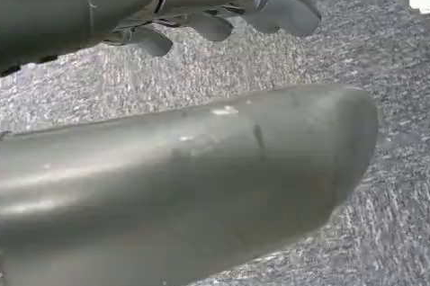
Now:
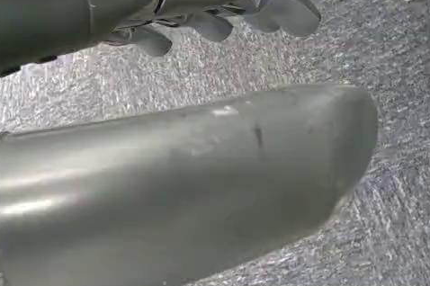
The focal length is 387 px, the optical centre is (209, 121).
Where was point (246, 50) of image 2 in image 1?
[253, 47]
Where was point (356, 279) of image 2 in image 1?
[340, 285]
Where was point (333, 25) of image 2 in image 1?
[345, 30]
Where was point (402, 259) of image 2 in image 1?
[388, 270]
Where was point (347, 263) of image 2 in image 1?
[333, 269]
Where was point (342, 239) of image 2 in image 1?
[330, 245]
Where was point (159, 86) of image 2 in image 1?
[163, 71]
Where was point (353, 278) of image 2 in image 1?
[337, 284]
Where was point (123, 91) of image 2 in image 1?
[125, 71]
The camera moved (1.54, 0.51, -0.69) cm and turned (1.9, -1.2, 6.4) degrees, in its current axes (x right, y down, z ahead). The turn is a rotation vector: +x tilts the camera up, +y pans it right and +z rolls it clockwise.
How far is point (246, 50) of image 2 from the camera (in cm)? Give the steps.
Same point in image 1: (253, 47)
Lens distortion: small
Corrected for the turn = (253, 47) rotated by (-1.9, 1.2, -6.4) degrees = (253, 55)
Parallax in x = 253 - 246 = 7 px, too small to triangulate
Depth by eye: about 71.0 cm
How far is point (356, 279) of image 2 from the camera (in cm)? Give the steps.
Same point in image 1: (340, 285)
Lens distortion: small
Corrected for the turn = (340, 285) rotated by (-1.9, 1.2, -6.4) degrees = (370, 285)
Parallax in x = 370 - 356 = 14 px
Pixels from centre = 370 - 209 = 161 px
Depth = (focal length * move right - pixels from centre * move ahead) / parallax = (387 * 1.54 - 161 * (-0.69)) / 14 = (595.98 - (-111.09)) / 14 = 707.07 / 14 = 50.5 cm
